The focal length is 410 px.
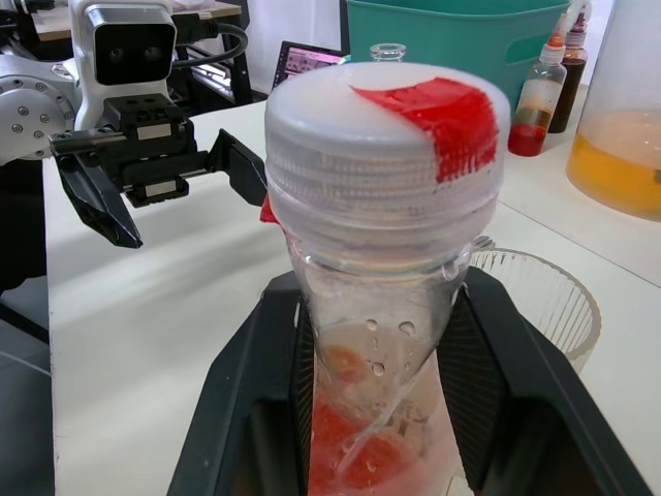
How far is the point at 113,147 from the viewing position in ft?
0.72

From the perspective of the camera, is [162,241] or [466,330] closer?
[466,330]

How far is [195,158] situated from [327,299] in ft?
0.70

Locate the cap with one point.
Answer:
[388, 144]

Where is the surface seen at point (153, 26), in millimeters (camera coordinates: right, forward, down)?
(-92, 208, -113)

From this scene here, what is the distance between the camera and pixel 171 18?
22.6cm

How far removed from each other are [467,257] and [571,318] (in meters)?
0.13

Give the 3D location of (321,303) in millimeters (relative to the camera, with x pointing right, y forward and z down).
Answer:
(-1, 71, 11)

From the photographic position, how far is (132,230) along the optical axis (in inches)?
7.11

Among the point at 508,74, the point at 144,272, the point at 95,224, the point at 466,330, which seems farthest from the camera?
the point at 508,74

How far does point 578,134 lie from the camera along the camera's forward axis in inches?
16.22

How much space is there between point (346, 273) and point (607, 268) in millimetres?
339

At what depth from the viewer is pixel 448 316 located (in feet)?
0.24

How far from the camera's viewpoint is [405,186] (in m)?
0.06

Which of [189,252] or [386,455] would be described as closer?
[386,455]

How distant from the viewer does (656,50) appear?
1.067 ft

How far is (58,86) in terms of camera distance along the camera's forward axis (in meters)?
0.27

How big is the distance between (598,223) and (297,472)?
1.330 feet
